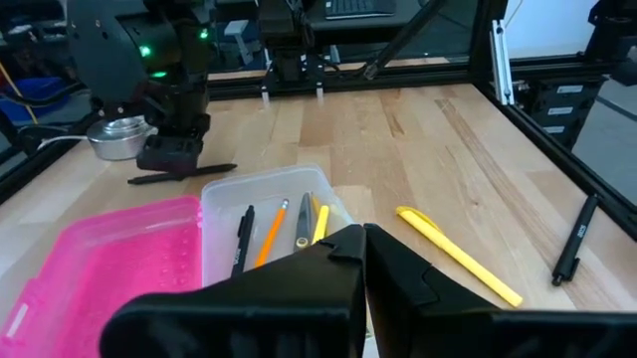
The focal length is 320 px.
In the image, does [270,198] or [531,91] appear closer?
[270,198]

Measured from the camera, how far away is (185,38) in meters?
0.29

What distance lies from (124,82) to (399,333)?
291 mm

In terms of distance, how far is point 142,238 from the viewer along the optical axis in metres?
0.34

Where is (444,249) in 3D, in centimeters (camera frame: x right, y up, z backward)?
(11.4, -6.2, -29.8)

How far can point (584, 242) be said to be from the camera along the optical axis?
0.30 metres

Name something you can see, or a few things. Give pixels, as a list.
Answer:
- pen (184, 176)

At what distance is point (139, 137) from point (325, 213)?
33.7cm

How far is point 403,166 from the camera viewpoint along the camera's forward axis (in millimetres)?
418

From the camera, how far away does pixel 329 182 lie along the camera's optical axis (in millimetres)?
403

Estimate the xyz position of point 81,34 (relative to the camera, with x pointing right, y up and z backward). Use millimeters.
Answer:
(-192, 119, -254)

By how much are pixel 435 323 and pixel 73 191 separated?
20.33 inches

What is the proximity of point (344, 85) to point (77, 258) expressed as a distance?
50.7cm

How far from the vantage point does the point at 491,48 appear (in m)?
0.57

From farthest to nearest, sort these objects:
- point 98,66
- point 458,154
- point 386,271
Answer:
1. point 458,154
2. point 98,66
3. point 386,271

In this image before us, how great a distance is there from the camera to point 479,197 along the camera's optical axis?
1.181 feet

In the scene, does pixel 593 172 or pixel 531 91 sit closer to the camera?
pixel 593 172

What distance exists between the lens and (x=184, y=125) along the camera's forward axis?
358mm
